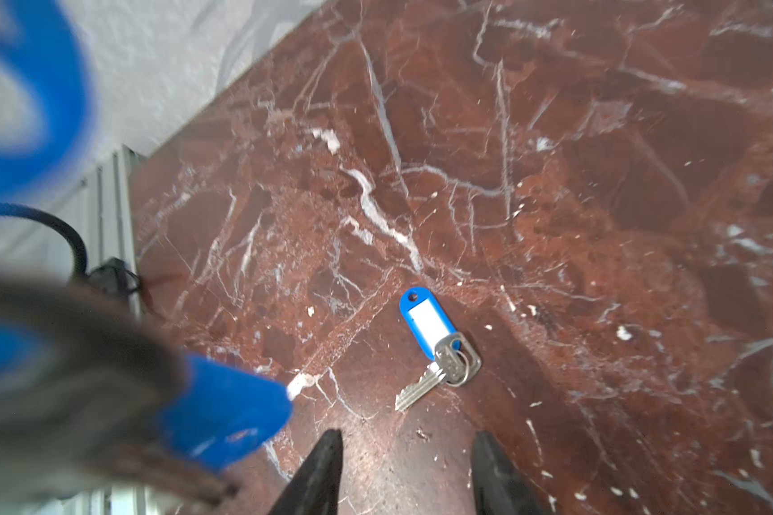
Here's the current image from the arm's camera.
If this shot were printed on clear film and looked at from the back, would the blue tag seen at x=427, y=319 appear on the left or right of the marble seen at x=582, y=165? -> Right
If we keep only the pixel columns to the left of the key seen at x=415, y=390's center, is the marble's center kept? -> No
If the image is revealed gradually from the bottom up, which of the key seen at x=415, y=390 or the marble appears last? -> The marble
